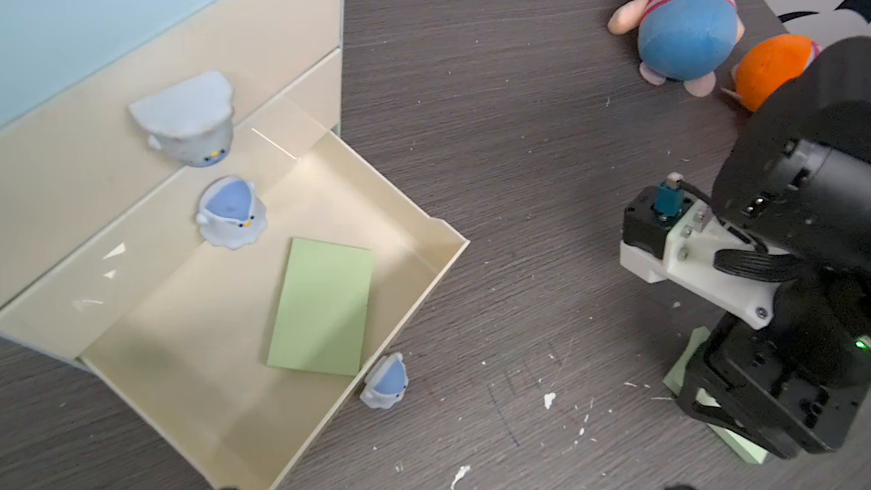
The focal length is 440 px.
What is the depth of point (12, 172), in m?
0.11
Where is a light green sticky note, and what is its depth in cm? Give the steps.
Location: (320, 323)
Edge pixels: (312, 371), (333, 244)
Size in the image = √((333 - 312)² + (371 - 244)²) = 129 px
True size ≈ 7.7 cm
Depth = focal length · true size / size in the image = 440 · 7.7 / 129 = 26.3 cm
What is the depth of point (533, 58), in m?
0.42
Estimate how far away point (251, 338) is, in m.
0.26
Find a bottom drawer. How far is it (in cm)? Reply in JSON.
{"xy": [237, 412], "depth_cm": 24.3}
